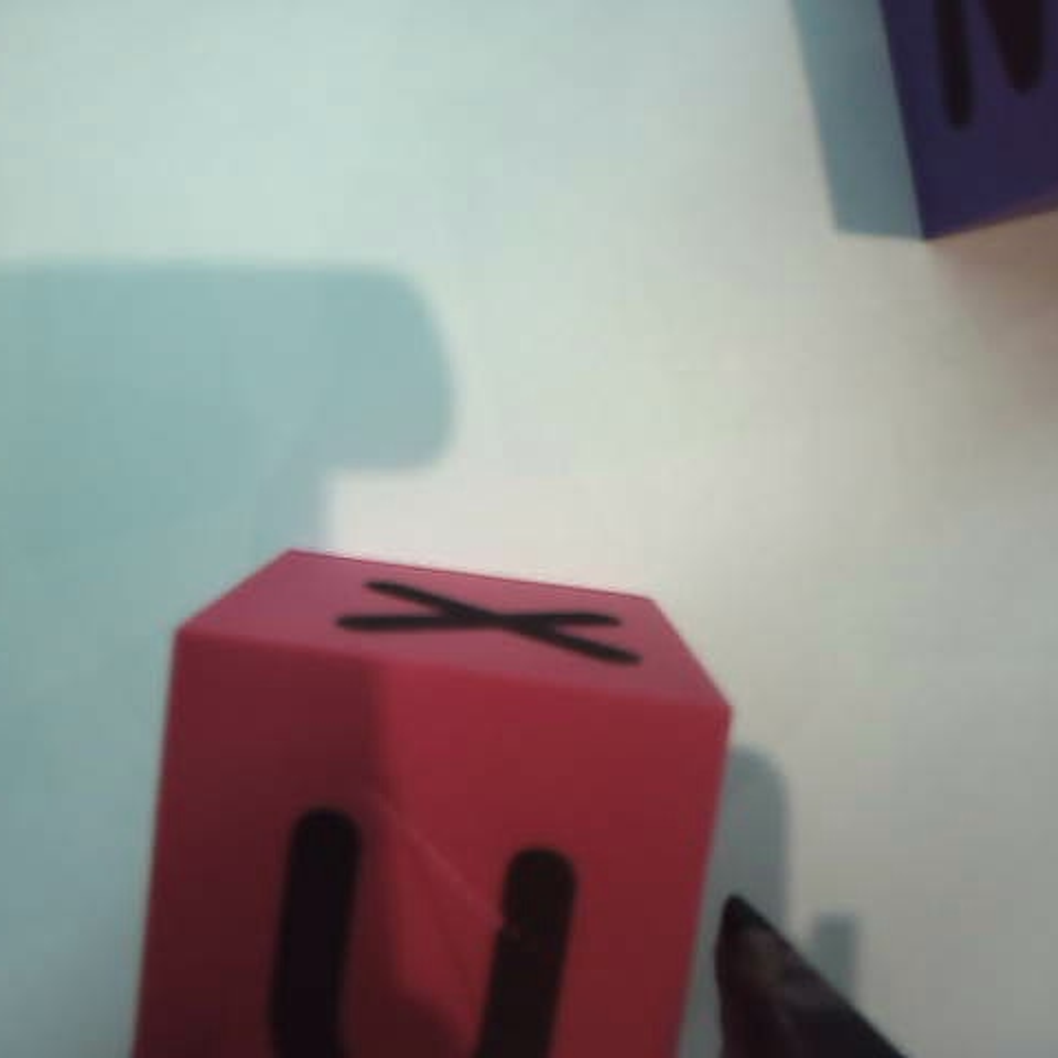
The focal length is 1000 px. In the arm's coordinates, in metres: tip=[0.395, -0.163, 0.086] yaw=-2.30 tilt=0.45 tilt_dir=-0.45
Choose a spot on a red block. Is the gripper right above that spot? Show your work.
Red block: at (428, 814)
Going straight down, the gripper lands at: (317, 932)
Offset right in the image ≈ 0.011 m
Offset up in the image ≈ 0.014 m
Image right, in the arm's axes = (cos(yaw), sin(yaw)) = (cos(-2.30), sin(-2.30)) = (-0.666, -0.746)
Image up, in the arm's axes = (-sin(yaw), cos(yaw)) = (0.746, -0.666)
Move = offset right · image right + offset up · image up = 0.011 · (-0.666, -0.746) + 0.014 · (0.746, -0.666) = (0.003, -0.018) m
New position = tip + move = (0.395, -0.163) + (0.003, -0.018) = (0.398, -0.181) m
Length of the move = √(0.003² + (-0.018)²) = 0.018 m
Lined up (within 0.02 m)? 0.018 < 0.02, so yes
